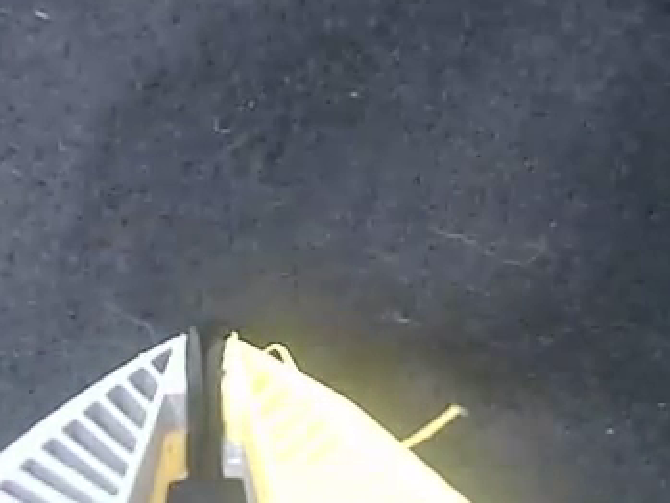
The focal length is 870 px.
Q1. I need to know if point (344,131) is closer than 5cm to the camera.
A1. no

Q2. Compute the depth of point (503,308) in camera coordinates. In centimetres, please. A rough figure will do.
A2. That's 12cm.

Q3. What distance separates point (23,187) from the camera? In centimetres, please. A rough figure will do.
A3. 11cm, roughly.

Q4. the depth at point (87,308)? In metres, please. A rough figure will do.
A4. About 0.12m from the camera.

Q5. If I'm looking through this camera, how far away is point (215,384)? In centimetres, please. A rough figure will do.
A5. About 12cm.

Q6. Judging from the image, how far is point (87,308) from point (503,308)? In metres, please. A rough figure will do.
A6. I get 0.06m.

